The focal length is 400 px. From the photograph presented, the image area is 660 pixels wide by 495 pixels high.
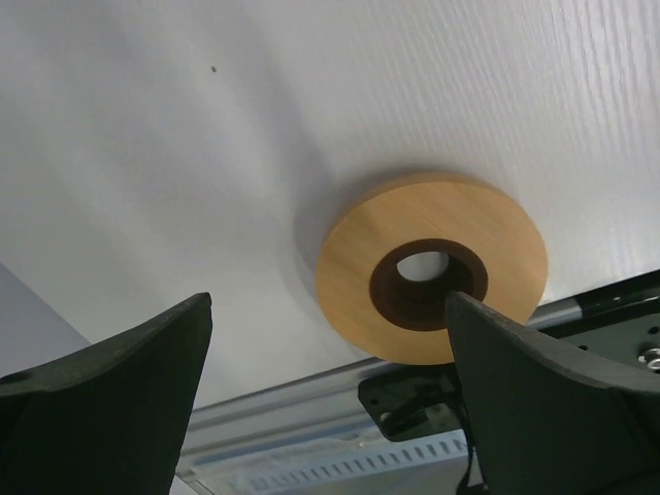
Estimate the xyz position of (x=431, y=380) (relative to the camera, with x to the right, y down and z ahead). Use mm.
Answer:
(70, 92, 286)

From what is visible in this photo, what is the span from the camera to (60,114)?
0.192 m

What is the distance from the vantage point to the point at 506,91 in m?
0.174

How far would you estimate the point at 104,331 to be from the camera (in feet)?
0.895

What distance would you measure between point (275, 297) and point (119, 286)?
99 millimetres

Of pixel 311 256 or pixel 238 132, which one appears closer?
pixel 238 132

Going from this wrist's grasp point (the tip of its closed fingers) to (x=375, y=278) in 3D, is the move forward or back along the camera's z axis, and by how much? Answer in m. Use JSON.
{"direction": "forward", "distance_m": 0.057}

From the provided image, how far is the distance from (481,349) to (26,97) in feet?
0.740

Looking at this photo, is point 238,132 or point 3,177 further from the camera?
point 3,177

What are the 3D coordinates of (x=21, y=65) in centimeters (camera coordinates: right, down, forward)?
(-14.2, -8.4, 18.1)

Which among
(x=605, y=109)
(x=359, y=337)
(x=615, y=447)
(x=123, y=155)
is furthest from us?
(x=359, y=337)

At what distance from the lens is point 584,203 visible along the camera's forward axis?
0.200 meters

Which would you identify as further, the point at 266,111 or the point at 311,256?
the point at 311,256

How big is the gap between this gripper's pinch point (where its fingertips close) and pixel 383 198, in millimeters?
60

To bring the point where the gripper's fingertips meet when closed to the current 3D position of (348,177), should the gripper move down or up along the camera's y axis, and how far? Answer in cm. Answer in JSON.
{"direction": "up", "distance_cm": 5.4}

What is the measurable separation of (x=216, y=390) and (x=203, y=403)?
0.074 ft

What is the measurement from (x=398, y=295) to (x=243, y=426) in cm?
18.7

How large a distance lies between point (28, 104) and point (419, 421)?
317 mm

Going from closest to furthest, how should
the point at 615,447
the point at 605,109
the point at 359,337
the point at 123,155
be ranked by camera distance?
the point at 615,447, the point at 605,109, the point at 123,155, the point at 359,337

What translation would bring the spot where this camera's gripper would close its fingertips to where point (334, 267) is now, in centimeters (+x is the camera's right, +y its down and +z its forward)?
(0.2, -0.9, 5.5)

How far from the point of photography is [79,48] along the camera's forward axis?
0.176 meters

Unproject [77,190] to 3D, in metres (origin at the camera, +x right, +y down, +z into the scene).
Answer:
(-0.137, -0.032, 0.214)

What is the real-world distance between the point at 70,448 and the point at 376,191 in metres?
0.152

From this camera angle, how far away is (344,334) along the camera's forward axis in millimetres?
226

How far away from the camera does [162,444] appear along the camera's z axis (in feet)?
0.344

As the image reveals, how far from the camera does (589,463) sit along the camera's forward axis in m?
0.068

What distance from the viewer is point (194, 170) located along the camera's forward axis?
8.02 inches
